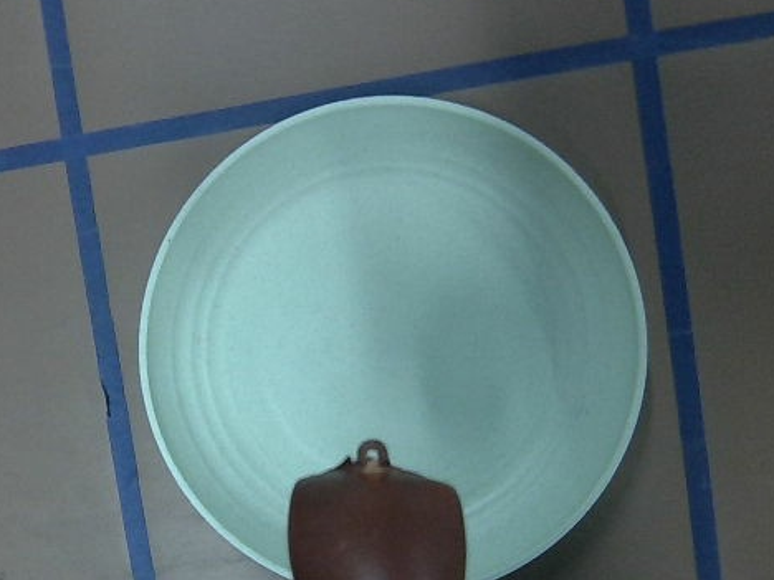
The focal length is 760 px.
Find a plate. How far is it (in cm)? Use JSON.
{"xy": [394, 271], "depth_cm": 32.3}
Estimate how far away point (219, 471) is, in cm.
32.7
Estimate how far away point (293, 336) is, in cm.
32.9
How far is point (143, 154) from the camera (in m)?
0.332
